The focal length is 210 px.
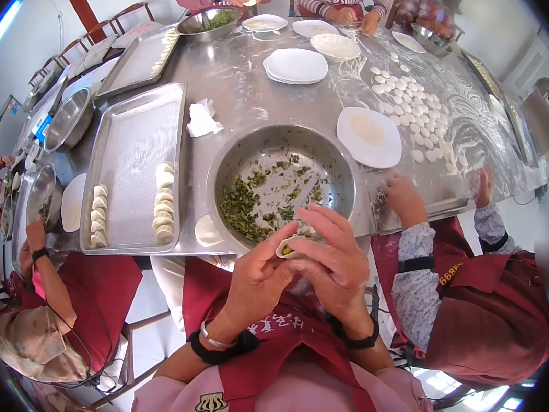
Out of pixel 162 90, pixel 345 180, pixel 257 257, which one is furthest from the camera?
pixel 162 90

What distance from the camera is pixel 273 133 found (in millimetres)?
445

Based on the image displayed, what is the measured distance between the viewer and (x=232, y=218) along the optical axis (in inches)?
15.61

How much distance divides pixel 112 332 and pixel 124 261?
29.3 cm

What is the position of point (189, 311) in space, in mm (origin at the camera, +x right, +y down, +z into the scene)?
(-214, 270, 459)

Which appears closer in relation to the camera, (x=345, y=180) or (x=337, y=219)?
(x=337, y=219)

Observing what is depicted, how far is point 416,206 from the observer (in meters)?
0.346

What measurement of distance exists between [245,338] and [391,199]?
1.277 feet

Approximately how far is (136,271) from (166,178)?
52.6cm

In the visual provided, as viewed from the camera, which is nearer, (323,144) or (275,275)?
(275,275)

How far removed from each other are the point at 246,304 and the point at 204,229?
10.29 inches

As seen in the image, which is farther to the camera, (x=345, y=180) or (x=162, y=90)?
(x=162, y=90)

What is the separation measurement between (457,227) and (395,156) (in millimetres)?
411

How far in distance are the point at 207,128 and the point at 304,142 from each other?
0.235 meters

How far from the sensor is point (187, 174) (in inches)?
20.11

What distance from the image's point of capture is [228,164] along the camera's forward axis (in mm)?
417

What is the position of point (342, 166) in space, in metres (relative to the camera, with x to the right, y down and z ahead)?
(0.139, -0.080, 0.409)

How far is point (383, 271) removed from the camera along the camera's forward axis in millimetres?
526

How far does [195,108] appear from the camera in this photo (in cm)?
47.2

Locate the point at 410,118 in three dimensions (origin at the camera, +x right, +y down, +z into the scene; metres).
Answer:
(0.440, -0.275, 0.529)

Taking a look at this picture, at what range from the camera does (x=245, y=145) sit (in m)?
0.430

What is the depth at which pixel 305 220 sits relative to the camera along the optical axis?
0.768ft

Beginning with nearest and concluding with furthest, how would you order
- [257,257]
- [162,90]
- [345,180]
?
[257,257]
[345,180]
[162,90]
